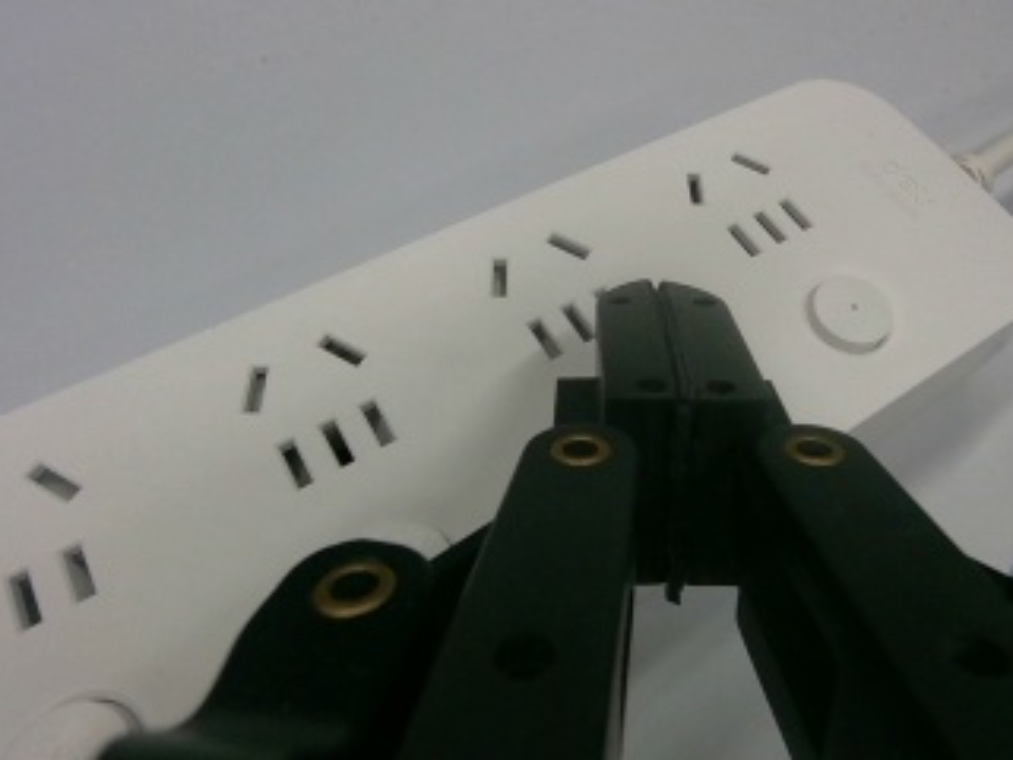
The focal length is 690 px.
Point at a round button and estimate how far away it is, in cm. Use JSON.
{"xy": [846, 302], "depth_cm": 12.1}
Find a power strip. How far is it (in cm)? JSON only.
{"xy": [321, 425], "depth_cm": 10.2}
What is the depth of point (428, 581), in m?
0.065
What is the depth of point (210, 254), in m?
0.152
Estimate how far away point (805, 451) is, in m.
0.080
